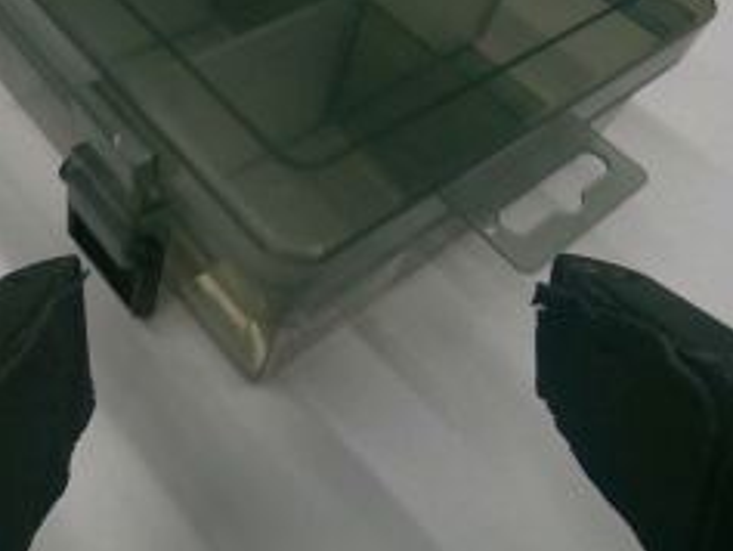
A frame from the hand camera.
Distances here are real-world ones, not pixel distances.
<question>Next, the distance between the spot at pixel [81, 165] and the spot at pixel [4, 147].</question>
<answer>~51 mm</answer>
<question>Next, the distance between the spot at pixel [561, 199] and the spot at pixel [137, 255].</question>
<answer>~82 mm</answer>
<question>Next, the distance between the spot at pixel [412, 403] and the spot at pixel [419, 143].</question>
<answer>~57 mm</answer>
